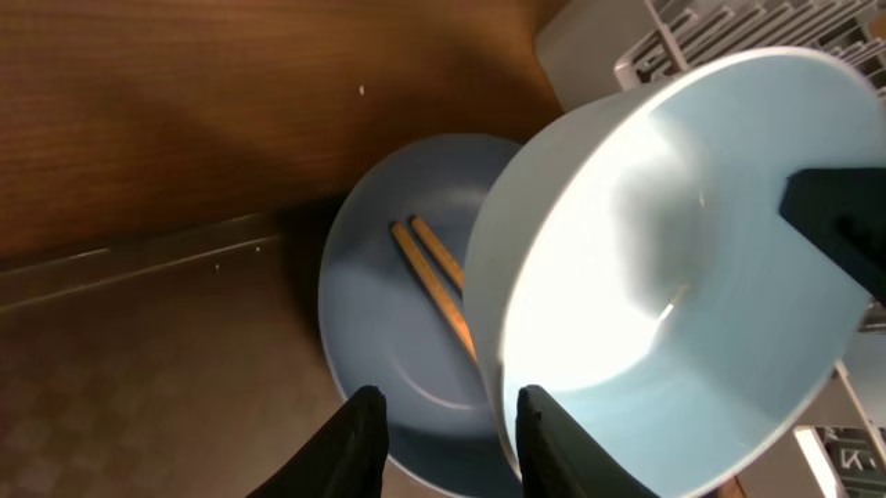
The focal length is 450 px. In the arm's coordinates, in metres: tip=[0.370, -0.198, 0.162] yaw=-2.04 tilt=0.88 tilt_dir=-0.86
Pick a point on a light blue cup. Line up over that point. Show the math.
Light blue cup: at (659, 305)
Where the gripper would land: (311, 407)
Error right in the picture ≈ 0.099 m
Error up in the picture ≈ 0.037 m
Picture right, in the arm's axes = (cos(yaw), sin(yaw)) = (cos(-2.04), sin(-2.04)) = (-0.452, -0.892)
Picture up, in the arm's axes = (-sin(yaw), cos(yaw)) = (0.892, -0.452)
Move = error right × picture right + error up × picture up = 0.099 × (-0.452, -0.892) + 0.037 × (0.892, -0.452) = (-0.012, -0.105) m
Goal = tip + move = (0.370, -0.198) + (-0.012, -0.105) = (0.358, -0.303) m
Length of the move = √((-0.012)² + (-0.105)²) = 0.106 m
Already lined up (within 0.02 m)? 0.106 ≥ 0.02, so no
